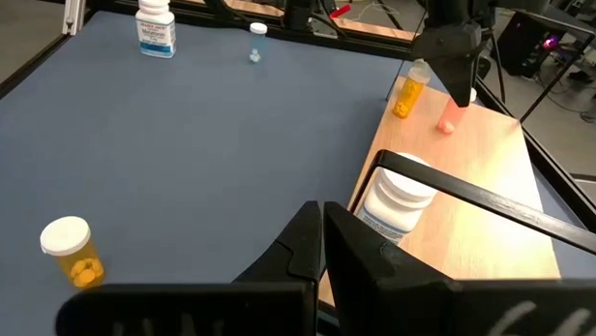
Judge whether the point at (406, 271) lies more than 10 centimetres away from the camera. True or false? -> false
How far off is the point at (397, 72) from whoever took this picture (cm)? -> roughly 61.2 centimetres
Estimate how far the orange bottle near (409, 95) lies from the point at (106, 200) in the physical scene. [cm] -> roughly 35.8 centimetres
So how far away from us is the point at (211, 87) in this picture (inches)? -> roughly 18.1 inches
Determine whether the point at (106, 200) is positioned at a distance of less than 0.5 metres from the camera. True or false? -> true
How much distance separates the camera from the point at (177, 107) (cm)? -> roughly 41.0 centimetres
